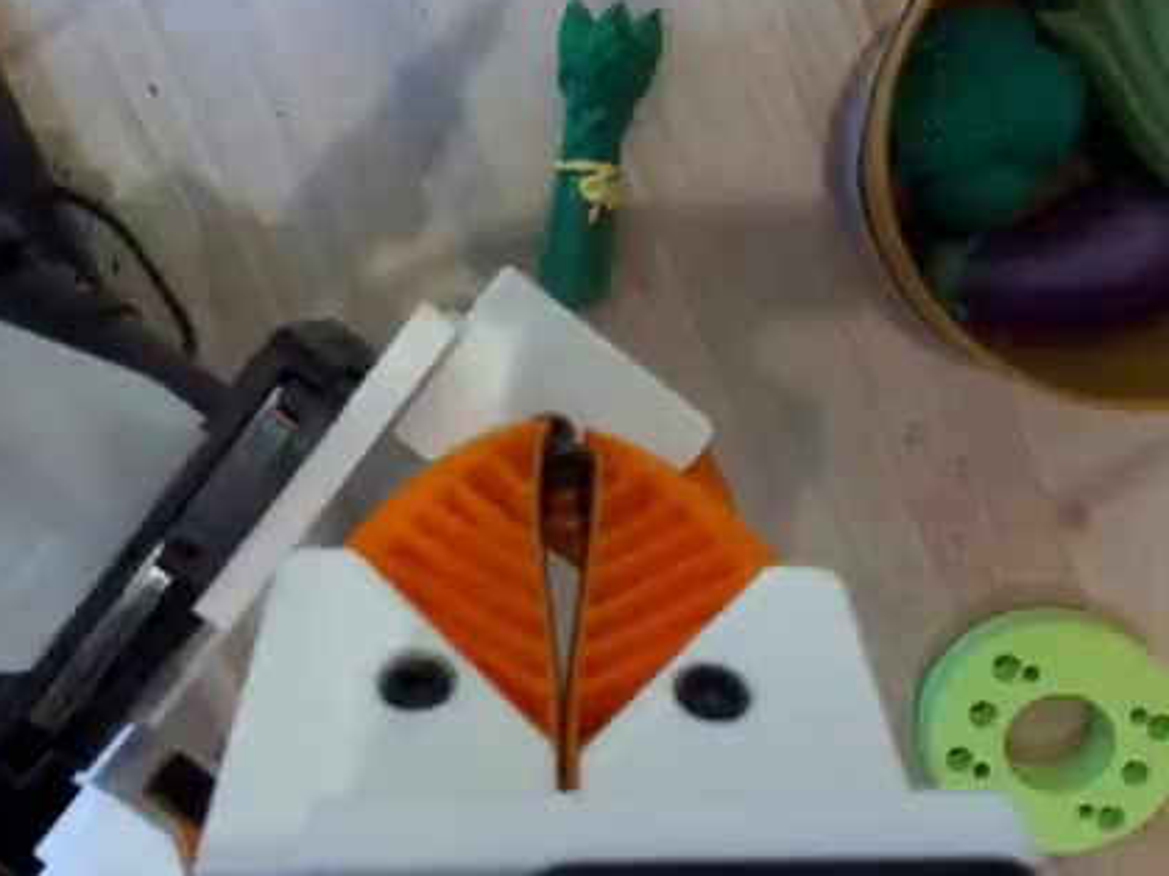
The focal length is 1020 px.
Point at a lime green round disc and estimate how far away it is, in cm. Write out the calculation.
Pixel: (1044, 654)
Endpoints: (946, 654), (1167, 795)
Apparent span = sqrt((1167 - 946)^2 + (795 - 654)^2) = 262 px
Actual span: about 9.0 cm
Depth = focal length * actual span / apparent span = 1020 * 9.0 / 262 = 35.0 cm
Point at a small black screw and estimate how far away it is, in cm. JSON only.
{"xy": [710, 687], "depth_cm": 14.1}
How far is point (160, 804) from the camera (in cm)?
21.5
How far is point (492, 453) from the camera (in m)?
0.179
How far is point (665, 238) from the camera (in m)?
0.363
